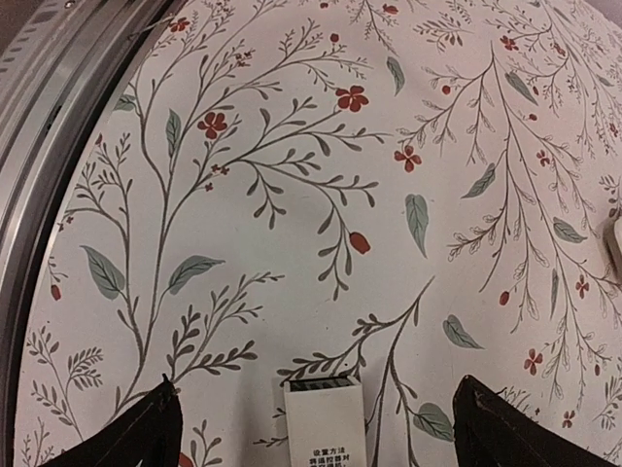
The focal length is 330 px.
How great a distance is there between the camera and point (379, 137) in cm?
16.9

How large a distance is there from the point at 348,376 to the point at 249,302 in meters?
0.054

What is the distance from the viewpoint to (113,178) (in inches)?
5.90

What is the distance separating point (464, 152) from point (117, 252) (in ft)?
0.627

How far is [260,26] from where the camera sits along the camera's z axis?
0.605ft

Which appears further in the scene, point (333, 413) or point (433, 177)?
point (433, 177)

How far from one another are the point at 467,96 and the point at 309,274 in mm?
150

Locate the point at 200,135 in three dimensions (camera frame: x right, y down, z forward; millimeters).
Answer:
(-58, -49, 160)

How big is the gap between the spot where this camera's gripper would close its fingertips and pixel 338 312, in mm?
54

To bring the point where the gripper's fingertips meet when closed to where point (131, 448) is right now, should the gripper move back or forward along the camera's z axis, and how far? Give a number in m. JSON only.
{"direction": "back", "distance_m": 0.033}

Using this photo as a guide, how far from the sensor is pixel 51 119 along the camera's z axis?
0.514 ft

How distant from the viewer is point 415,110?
0.578 feet

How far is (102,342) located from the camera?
0.129 meters

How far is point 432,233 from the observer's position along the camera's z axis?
0.157 metres

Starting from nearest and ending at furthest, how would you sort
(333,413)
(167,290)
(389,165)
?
(333,413) < (167,290) < (389,165)

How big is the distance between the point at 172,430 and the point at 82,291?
9.2 centimetres

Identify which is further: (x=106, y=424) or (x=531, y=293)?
(x=531, y=293)

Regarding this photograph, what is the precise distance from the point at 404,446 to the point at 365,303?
0.073 m

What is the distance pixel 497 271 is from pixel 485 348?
0.040 metres

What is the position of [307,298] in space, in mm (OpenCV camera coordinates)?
(-2, 29, 144)

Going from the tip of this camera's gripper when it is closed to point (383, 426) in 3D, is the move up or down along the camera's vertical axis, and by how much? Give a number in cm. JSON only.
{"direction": "down", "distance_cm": 3.7}

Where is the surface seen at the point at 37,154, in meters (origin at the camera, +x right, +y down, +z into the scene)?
(-0.167, -0.047, 0.149)

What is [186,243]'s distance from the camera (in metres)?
0.145

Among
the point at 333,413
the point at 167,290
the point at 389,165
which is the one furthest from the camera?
the point at 389,165

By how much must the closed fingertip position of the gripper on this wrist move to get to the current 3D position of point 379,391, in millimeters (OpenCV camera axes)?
(29, 20, 42)

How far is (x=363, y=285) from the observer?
0.147m
